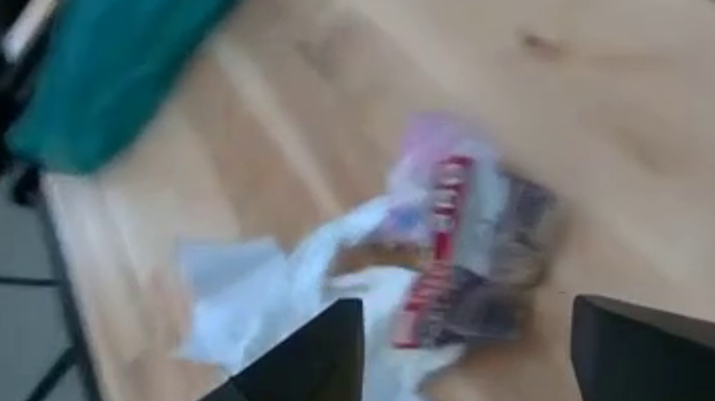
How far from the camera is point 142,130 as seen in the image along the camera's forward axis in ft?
1.590

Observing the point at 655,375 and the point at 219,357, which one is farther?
the point at 219,357

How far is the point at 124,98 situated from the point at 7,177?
21.0 centimetres

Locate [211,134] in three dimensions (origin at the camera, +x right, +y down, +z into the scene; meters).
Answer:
(-0.093, -0.042, 0.429)

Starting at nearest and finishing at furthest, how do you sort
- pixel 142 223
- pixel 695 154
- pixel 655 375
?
pixel 655 375
pixel 695 154
pixel 142 223

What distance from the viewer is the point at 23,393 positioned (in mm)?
2085

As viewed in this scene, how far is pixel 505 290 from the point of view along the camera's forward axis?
0.813 feet

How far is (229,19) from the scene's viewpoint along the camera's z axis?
0.464 metres

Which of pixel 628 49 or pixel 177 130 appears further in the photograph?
pixel 177 130

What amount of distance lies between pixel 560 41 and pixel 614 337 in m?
0.223

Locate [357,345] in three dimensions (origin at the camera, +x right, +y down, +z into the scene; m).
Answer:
(0.000, 0.021, 0.094)

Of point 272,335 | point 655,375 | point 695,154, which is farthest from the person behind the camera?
point 272,335

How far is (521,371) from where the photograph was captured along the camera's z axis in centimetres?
24.3

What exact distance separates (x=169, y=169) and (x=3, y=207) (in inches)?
9.36

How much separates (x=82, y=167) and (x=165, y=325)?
0.576 ft

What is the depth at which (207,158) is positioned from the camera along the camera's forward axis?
0.422 meters

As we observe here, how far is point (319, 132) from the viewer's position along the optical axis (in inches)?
14.30

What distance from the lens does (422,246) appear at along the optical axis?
28.6 cm

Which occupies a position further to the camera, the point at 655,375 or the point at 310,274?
the point at 310,274

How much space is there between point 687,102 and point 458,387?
14.1 centimetres

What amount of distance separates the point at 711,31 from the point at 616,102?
43 millimetres

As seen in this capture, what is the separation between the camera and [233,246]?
0.327 m

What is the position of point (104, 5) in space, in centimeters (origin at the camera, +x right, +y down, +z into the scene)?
(-17.0, -13.2, 45.4)
